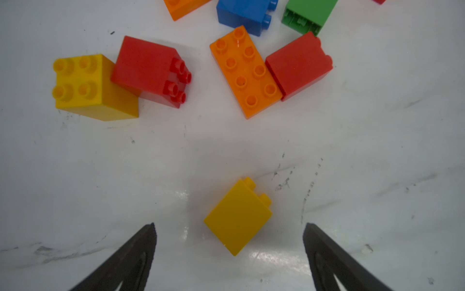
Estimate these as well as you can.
If the blue brick at (238, 12) tows the yellow brick at (86, 94) behind it, which way is the pair heading in the image, left or right?
=> right
If you pan a magnifier downward starting at the photo's top edge, which of the yellow brick at (86, 94) or the blue brick at (238, 12) does it pass over first?
=> the blue brick
Gripper's leading side when heading for the yellow brick at (86, 94), camera view: left or right?
=> left
